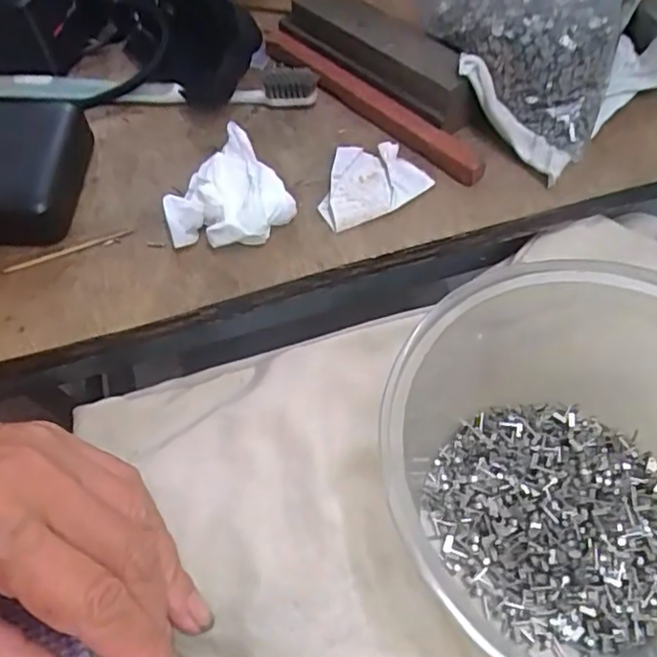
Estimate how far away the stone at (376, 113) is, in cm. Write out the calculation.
Endpoints: (267, 31), (482, 176)
Physical size ≈ 13.2 cm
Size in the image = √((482 − 267)² + (176 − 31)²) = 259 px
Focal length ≈ 640 px
Distance from the camera = focal length × physical size ÷ size in the image = 640 × 13.2 ÷ 259 = 32.6 cm
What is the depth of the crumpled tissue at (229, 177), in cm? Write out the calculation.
Endpoints: (174, 247), (268, 166)
Physical size ≈ 5.5 cm
Size in the image = √((268 − 174)² + (247 − 166)²) = 124 px
Distance from the camera = focal length × physical size ÷ size in the image = 640 × 5.5 ÷ 124 = 28.4 cm
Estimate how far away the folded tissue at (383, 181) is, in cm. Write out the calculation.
Endpoints: (319, 213), (425, 171)
Physical size ≈ 5.3 cm
Size in the image = √((425 − 319)² + (213 − 171)²) = 114 px
Distance from the camera = focal length × physical size ÷ size in the image = 640 × 5.3 ÷ 114 = 29.8 cm
